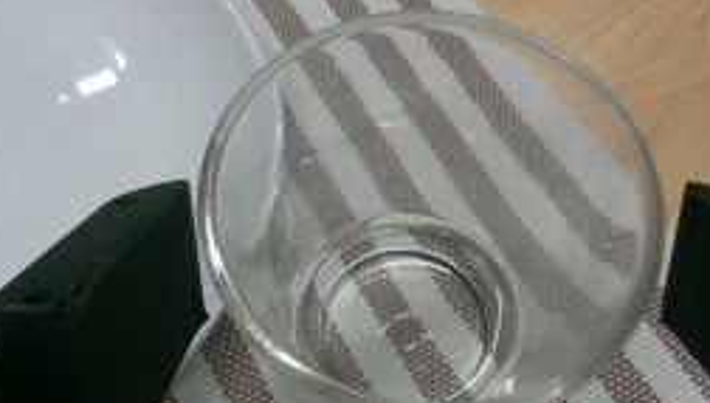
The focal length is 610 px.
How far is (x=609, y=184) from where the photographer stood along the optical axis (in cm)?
11.5

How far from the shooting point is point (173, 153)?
7.74 inches

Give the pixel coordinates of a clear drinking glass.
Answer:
(421, 184)

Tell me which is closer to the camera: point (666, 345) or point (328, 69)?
point (328, 69)

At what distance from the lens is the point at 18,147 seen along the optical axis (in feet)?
0.661

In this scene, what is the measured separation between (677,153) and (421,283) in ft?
0.326

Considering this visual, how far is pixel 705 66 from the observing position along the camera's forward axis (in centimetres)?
21.6

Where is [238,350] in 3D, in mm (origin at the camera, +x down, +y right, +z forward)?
(42, -32, 170)

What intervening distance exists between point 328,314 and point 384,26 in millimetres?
86

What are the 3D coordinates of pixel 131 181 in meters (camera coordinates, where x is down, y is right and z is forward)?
(-0.006, -0.068, 0.194)

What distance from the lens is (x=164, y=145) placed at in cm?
19.9

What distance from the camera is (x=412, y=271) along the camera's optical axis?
7.08 inches

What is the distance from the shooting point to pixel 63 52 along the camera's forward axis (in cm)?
21.8

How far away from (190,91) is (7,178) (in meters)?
0.062

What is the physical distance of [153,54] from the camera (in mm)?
213

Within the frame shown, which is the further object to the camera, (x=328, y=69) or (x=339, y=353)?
(x=339, y=353)

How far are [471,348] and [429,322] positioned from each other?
0.55 inches

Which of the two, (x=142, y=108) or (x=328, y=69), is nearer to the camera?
(x=328, y=69)
